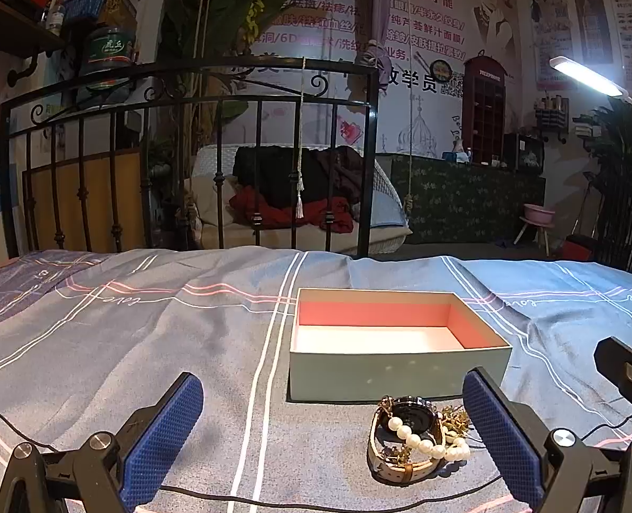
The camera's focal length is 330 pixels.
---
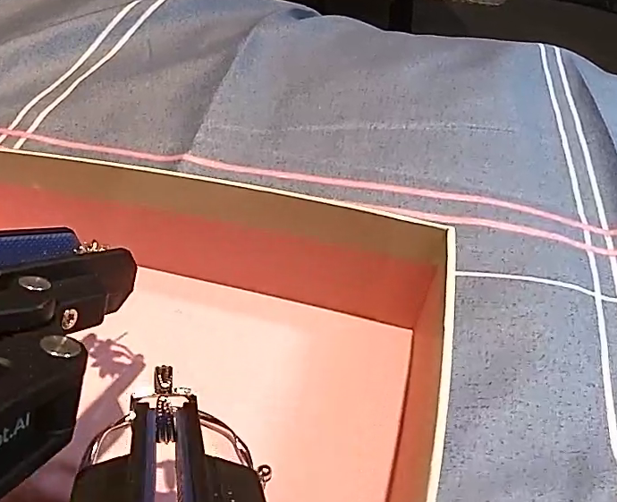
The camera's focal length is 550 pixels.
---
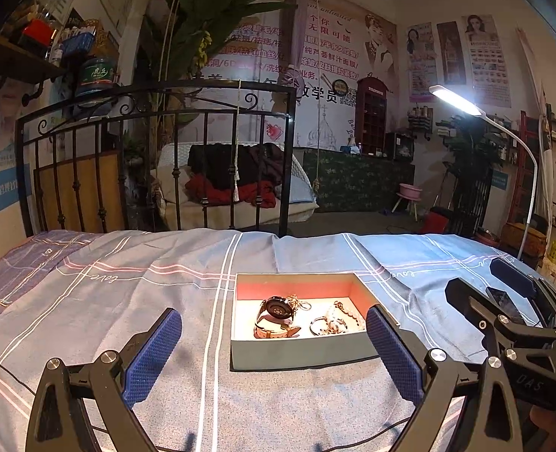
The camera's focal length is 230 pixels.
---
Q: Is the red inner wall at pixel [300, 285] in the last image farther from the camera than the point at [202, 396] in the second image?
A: Yes.
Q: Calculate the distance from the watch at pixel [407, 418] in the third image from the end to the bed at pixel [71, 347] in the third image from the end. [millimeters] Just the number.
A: 362
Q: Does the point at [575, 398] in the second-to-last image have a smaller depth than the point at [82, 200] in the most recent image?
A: Yes.
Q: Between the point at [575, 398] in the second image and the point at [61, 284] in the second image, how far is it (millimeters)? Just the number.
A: 177
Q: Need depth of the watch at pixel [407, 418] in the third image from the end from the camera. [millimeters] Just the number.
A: 204
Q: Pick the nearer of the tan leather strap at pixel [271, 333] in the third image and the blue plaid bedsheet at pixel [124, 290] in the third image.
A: tan leather strap
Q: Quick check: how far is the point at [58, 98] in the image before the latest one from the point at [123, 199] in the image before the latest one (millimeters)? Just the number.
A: 146
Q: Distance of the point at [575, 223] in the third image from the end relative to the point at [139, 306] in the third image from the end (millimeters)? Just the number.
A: 3383
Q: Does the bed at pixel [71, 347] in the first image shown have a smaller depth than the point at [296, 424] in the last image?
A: No.
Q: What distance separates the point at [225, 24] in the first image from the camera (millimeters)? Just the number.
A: 1565
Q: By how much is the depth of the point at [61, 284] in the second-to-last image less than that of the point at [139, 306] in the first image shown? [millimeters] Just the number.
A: 287
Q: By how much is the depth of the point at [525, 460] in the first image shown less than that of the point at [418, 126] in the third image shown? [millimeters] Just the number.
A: 2682
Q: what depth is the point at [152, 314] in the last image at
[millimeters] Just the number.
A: 282
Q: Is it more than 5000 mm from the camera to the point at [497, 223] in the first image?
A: No.
